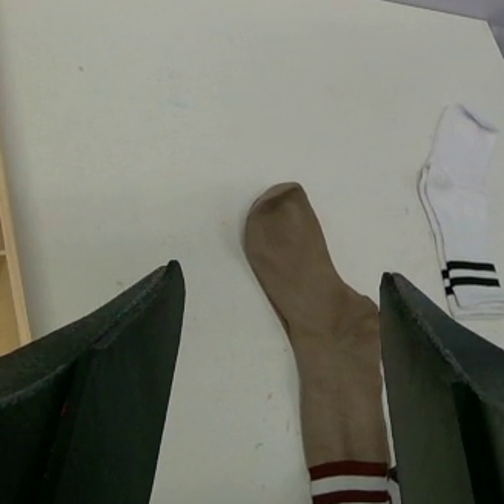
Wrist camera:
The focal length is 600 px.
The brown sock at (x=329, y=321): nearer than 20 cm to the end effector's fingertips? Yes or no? No.
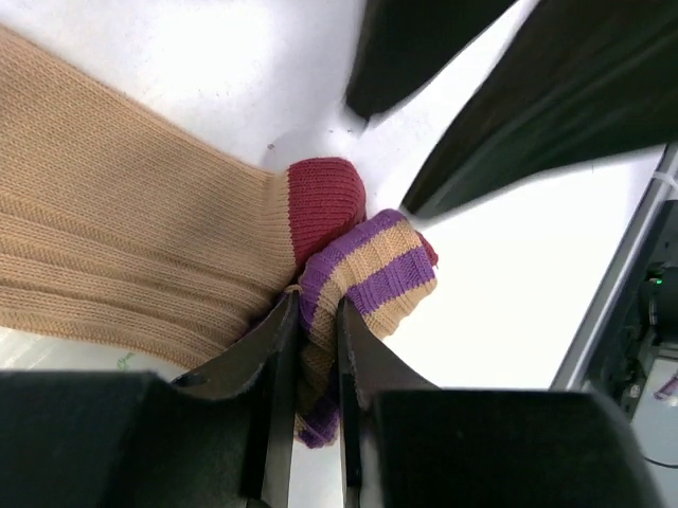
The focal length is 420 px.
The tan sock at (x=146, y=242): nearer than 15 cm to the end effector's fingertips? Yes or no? Yes.
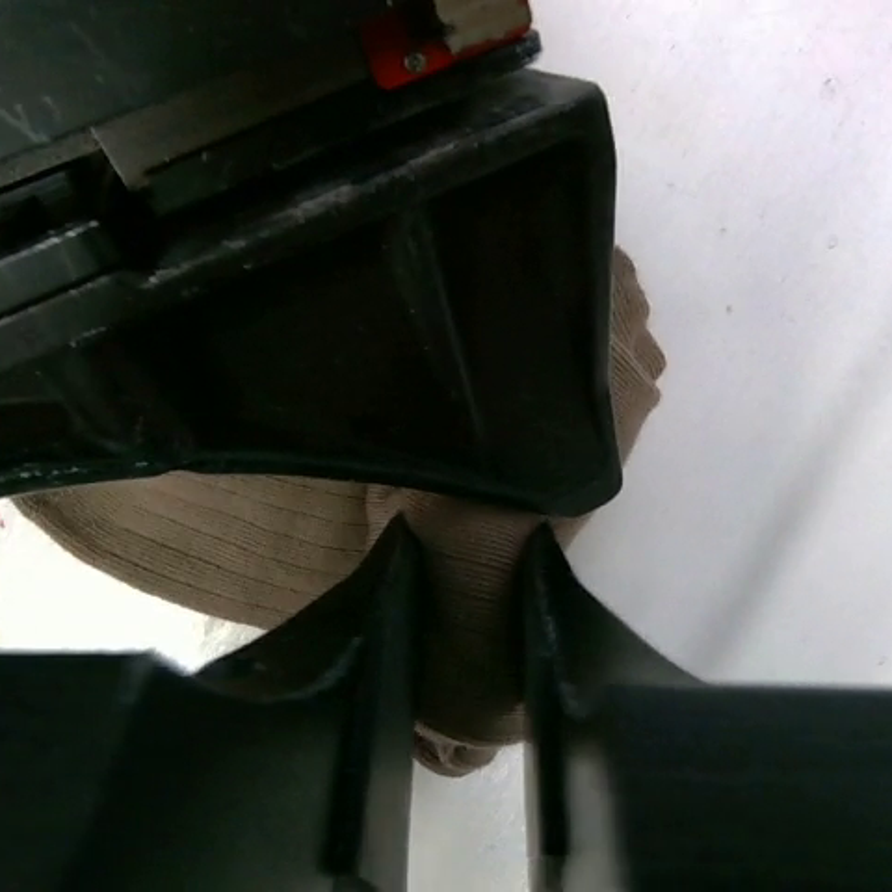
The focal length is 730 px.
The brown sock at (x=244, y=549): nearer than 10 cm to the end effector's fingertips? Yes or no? Yes.
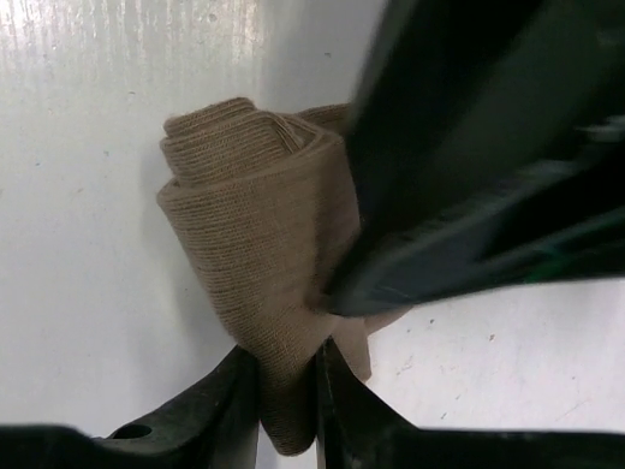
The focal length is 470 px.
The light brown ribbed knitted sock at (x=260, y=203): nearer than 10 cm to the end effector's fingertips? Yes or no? Yes.
